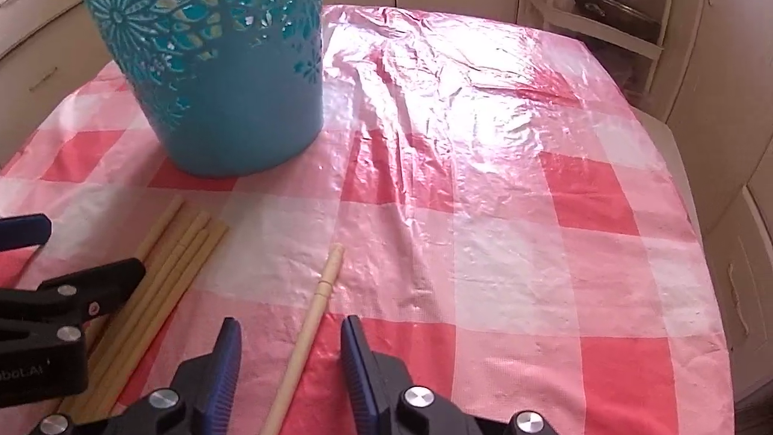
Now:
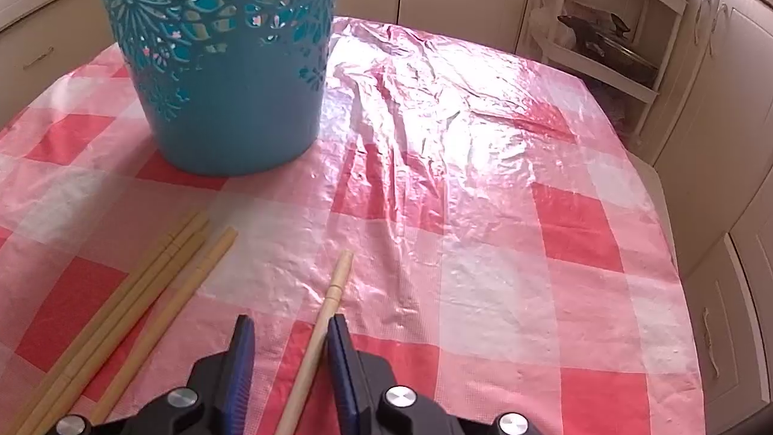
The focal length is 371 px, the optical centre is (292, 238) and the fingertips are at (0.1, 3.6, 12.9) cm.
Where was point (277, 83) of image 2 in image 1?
[273, 81]
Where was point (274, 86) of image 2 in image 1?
[270, 85]
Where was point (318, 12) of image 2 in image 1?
[304, 7]
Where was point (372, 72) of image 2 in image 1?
[371, 57]
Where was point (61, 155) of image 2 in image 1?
[75, 173]
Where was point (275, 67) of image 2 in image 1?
[268, 66]
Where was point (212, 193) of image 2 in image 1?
[224, 194]
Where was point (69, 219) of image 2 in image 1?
[88, 233]
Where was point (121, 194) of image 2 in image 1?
[136, 204]
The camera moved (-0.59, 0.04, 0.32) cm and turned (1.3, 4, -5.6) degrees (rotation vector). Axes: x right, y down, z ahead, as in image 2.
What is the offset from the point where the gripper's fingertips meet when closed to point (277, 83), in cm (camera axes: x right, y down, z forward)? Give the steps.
Match in image 1: (273, 81)
Lens distortion: too large to triangulate
Depth by eye ~ 15.2 cm
Right of the camera ~ -0.6 cm
Down from the camera ~ -6.8 cm
From the fingertips = (right, down, depth) - fingertips = (-0.6, -6.8, 15.2) - (0.1, 3.6, 12.9) = (-0.7, -10.4, 2.3) cm
If I closed now, would that point be between the fingertips? no
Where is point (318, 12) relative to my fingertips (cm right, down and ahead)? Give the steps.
Match in image 1: (304, 7)
Lens distortion: too large to triangulate
Depth by eye ~ 13.6 cm
Right of the camera ~ 1.1 cm
Down from the camera ~ -9.6 cm
From the fingertips = (right, down, depth) - fingertips = (1.1, -9.6, 13.6) - (0.1, 3.6, 12.9) = (1.0, -13.2, 0.7) cm
If I closed now, would that point be between the fingertips? no
